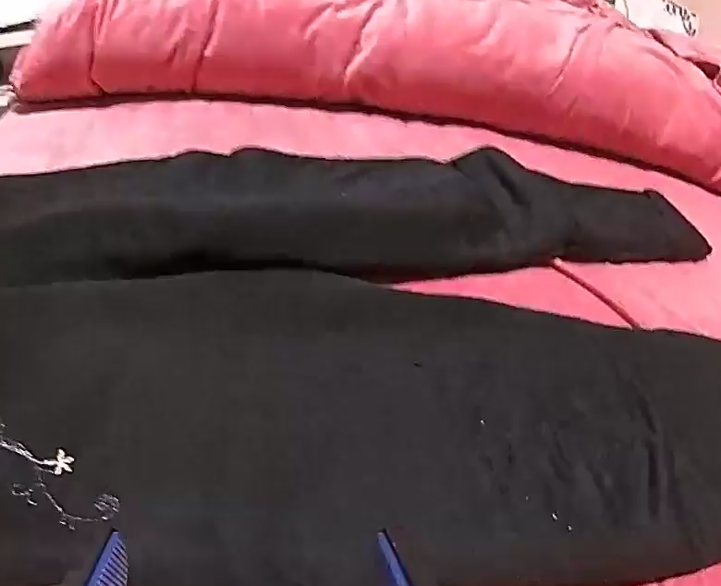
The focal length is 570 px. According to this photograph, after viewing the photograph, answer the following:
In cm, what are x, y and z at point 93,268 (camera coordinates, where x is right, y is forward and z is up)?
(-16.6, 33.1, 1.9)

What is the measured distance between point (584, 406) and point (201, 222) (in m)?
0.267

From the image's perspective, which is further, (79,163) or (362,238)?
(79,163)

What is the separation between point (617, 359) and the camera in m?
0.369

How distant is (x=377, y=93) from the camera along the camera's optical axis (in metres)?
0.704

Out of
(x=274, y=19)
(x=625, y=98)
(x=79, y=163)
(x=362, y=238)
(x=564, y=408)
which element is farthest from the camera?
(x=625, y=98)

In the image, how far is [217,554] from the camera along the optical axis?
0.211 m

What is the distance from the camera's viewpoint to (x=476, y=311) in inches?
14.53

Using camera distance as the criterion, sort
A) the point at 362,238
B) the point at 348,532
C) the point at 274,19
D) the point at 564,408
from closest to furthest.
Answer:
the point at 348,532 → the point at 564,408 → the point at 362,238 → the point at 274,19

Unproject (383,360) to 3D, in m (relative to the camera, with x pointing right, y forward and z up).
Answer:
(0.013, 0.323, -0.038)

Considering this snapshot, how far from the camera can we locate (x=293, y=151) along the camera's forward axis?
0.573m

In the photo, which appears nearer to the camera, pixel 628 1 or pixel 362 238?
pixel 362 238

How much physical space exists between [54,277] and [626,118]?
776 millimetres

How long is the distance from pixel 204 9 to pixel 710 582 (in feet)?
2.393

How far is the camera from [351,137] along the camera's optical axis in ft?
2.084

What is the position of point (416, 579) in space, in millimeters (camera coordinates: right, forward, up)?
(12, 92, -50)

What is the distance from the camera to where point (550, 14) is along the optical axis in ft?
2.550

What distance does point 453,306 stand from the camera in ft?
1.202

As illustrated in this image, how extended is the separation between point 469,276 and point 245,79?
41.9 cm

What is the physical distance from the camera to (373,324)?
0.342 meters

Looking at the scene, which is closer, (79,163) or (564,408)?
(564,408)

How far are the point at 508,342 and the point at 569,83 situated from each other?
0.533 m

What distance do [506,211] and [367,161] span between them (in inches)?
5.57
